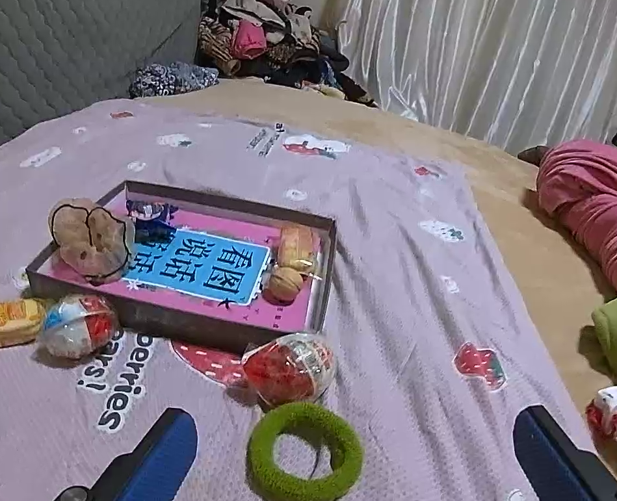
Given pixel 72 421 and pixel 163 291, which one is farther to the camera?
pixel 163 291

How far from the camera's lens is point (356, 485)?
23.0cm

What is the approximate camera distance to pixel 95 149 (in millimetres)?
657

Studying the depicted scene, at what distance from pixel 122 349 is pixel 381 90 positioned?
2.43 meters

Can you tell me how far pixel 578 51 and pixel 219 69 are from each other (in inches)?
95.24

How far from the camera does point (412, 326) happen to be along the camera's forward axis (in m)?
0.40

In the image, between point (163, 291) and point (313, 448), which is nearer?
point (313, 448)

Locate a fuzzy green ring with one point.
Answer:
(305, 455)

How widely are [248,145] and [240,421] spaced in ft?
2.05

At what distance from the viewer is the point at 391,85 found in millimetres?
2382

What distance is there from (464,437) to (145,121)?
2.896ft

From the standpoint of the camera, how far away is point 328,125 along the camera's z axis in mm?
1147

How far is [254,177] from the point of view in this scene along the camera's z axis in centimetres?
64.1

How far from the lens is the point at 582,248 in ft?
2.46

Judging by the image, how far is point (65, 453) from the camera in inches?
8.18

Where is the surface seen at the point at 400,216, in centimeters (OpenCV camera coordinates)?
(14.6, -5.6, 62.4)

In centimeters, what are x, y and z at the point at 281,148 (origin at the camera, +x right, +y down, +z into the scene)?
(-6.0, -21.4, 81.9)

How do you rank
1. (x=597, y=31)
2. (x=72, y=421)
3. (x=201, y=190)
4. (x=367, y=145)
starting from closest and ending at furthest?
1. (x=72, y=421)
2. (x=201, y=190)
3. (x=367, y=145)
4. (x=597, y=31)
